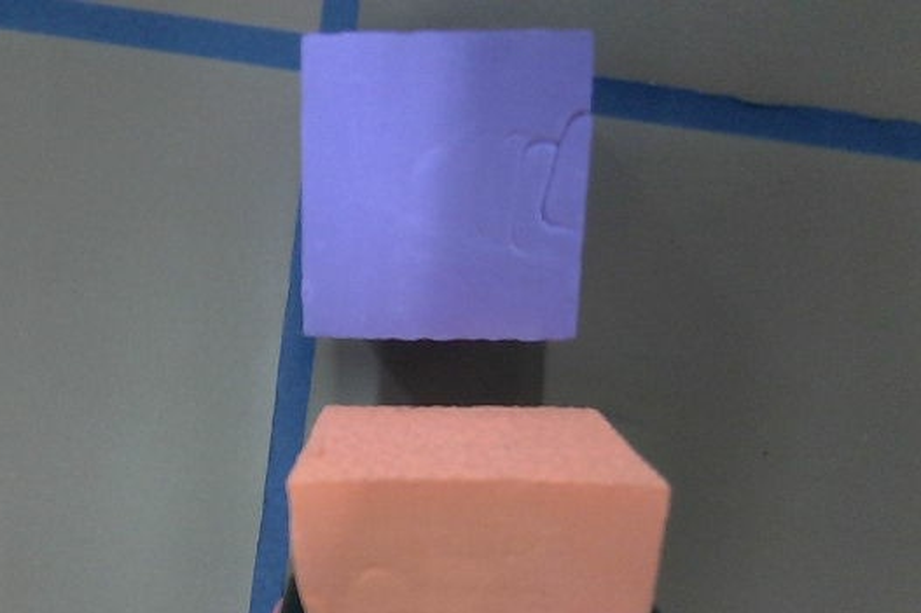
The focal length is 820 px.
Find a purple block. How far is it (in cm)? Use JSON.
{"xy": [448, 138], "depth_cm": 16.3}
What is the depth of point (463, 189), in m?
0.165
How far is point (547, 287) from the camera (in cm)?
16.8
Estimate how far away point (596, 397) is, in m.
0.233
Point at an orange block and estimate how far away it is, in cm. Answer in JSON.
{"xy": [474, 545], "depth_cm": 12.2}
